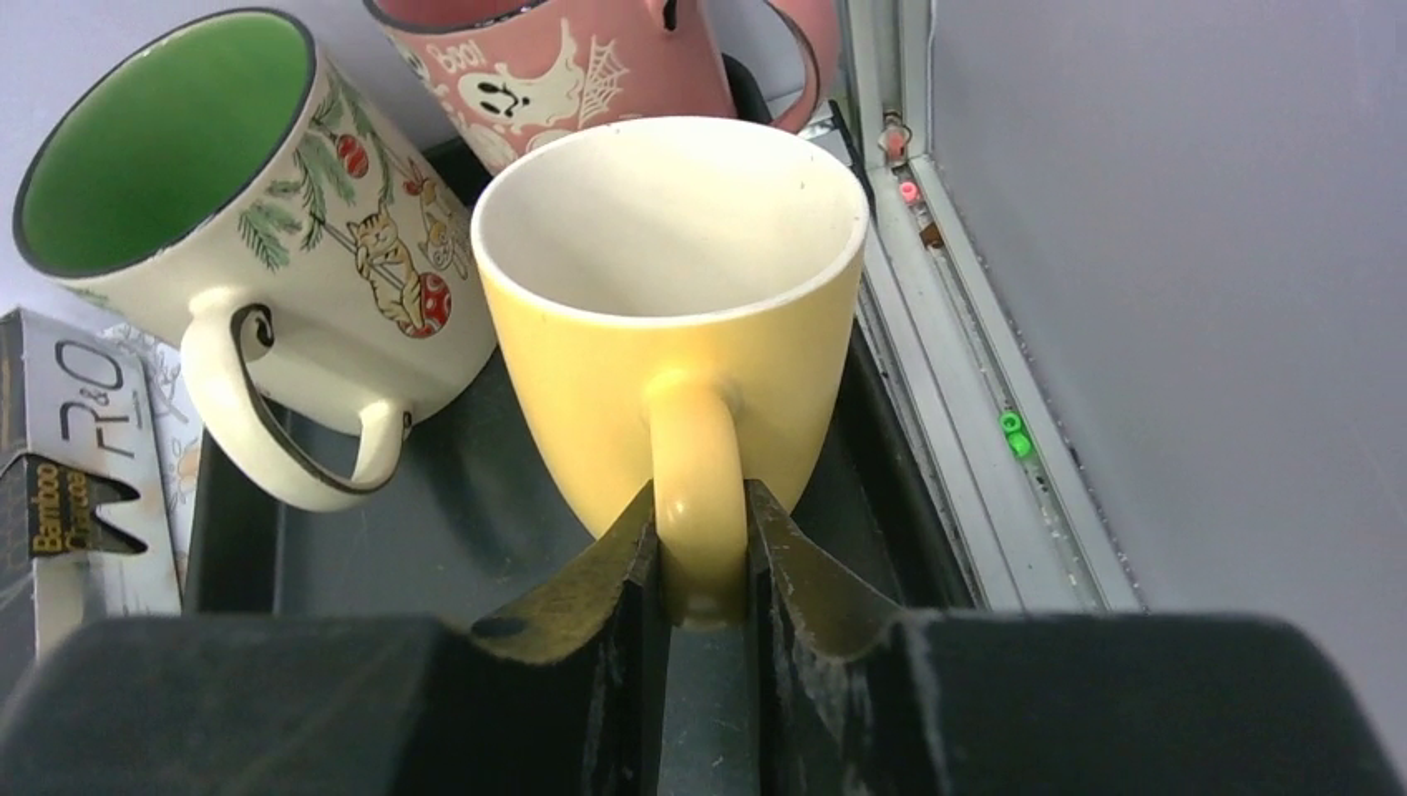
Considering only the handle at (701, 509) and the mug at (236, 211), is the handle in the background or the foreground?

the foreground

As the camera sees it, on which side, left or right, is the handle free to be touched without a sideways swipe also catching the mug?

right

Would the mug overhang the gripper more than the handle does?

yes

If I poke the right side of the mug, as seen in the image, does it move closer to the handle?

no

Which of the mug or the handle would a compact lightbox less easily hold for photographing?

the mug

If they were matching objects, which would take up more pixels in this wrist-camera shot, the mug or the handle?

the handle

